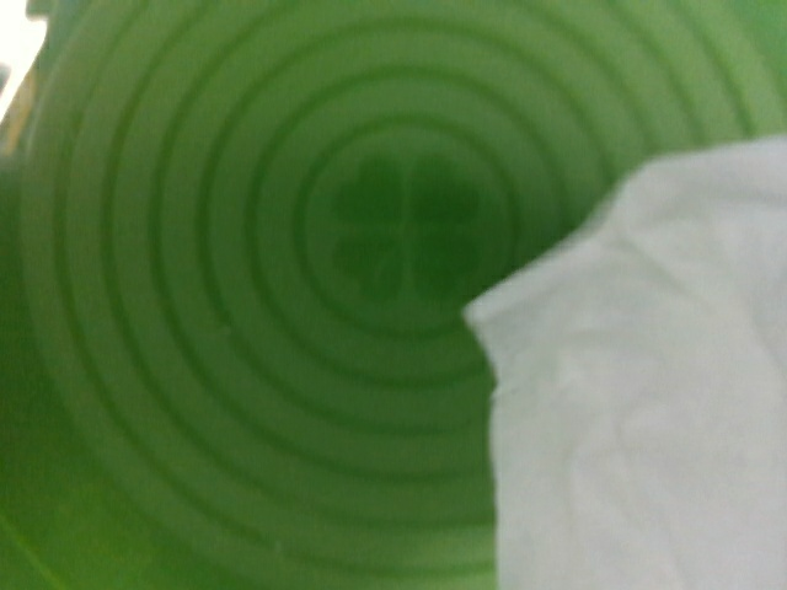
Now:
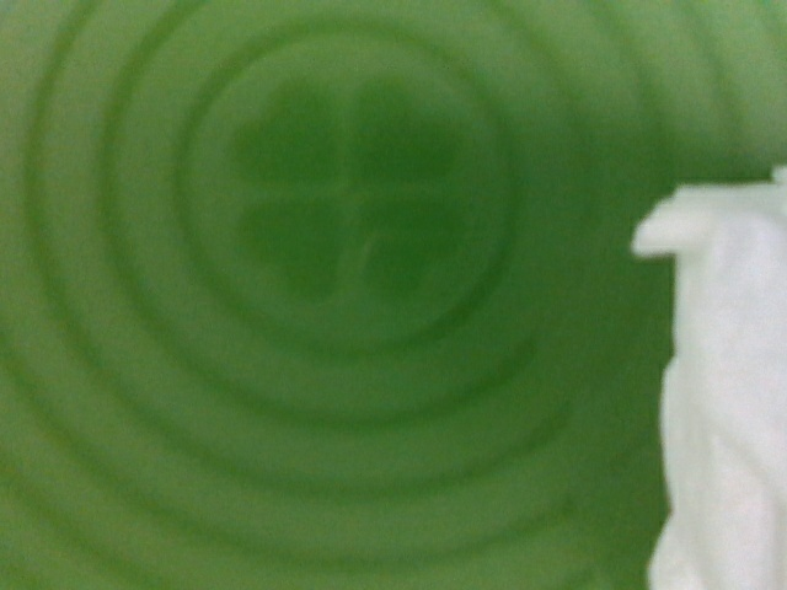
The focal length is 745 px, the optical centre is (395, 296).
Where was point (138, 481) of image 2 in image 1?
[261, 416]
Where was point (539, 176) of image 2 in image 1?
[534, 223]
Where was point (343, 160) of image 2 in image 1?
[404, 208]
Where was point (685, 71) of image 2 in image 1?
[633, 158]
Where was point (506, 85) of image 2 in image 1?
[514, 163]
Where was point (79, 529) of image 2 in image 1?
[221, 446]
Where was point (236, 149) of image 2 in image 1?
[334, 199]
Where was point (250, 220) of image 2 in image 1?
[341, 246]
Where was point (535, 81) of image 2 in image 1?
[533, 161]
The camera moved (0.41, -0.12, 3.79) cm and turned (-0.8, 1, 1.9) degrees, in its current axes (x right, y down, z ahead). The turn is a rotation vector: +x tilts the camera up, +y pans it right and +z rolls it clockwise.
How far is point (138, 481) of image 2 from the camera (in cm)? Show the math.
Match in image 1: (261, 416)
Lens distortion: small
Corrected for the turn = (261, 416) rotated by (0.8, -1, -1.9) degrees = (252, 410)
Parallax in x = 252 - 138 = 114 px
Pixels from centre = 252 - 395 = -143 px
Depth = (focal length * move right - pixels from centre * move ahead) / parallax = (745 * 0.41 - (-143) * 3.79) / 114 = (305.45 - (-541.97)) / 114 = 847.42 / 114 = 7.4 cm
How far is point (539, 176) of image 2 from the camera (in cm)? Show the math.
Match in image 1: (534, 223)
Lens distortion: small
Corrected for the turn = (534, 223) rotated by (0.8, -1, -1.9) degrees = (518, 208)
Parallax in y = 208 - 176 = 32 px
Pixels from centre = 208 - 296 = -88 px
Depth = (focal length * move down - pixels from centre * move ahead) / parallax = (745 * (-0.12) - (-88) * 3.79) / 32 = (-89.4 - (-333.52)) / 32 = 244.12 / 32 = 7.6 cm
